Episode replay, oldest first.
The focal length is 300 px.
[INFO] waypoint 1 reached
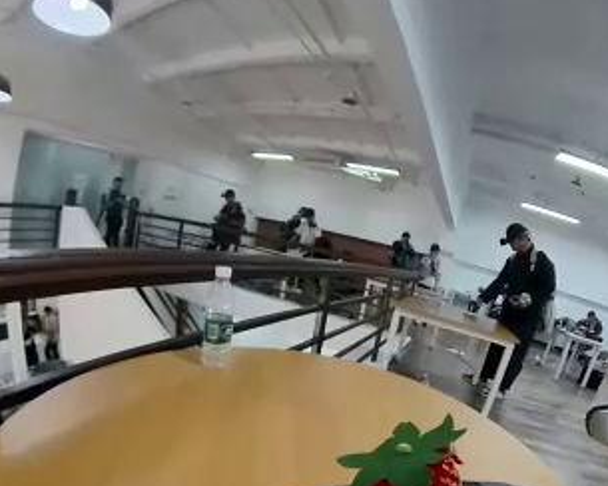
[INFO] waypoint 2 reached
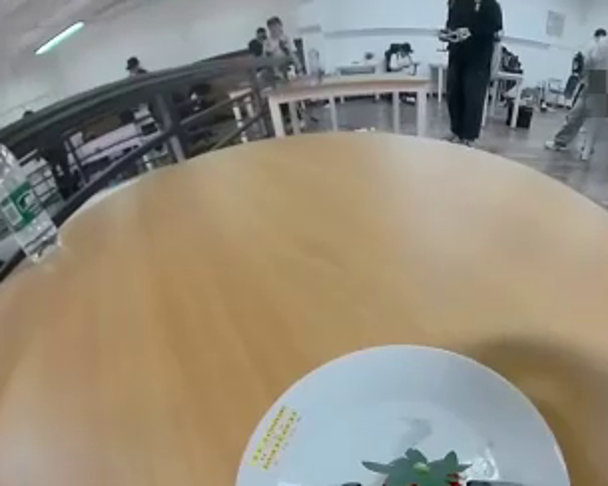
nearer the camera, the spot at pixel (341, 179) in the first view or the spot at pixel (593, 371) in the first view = the spot at pixel (593, 371) in the first view
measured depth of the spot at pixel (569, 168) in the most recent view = 8 ft
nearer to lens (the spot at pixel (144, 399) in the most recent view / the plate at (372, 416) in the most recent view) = the plate at (372, 416) in the most recent view
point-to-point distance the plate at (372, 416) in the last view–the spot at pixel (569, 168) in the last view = 12 ft
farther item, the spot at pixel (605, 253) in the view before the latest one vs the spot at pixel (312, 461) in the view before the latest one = the spot at pixel (605, 253) in the view before the latest one
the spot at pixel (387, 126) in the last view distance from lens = 12 ft
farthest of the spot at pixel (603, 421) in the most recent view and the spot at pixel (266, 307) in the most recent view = the spot at pixel (266, 307) in the most recent view
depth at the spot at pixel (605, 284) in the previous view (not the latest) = 13 ft
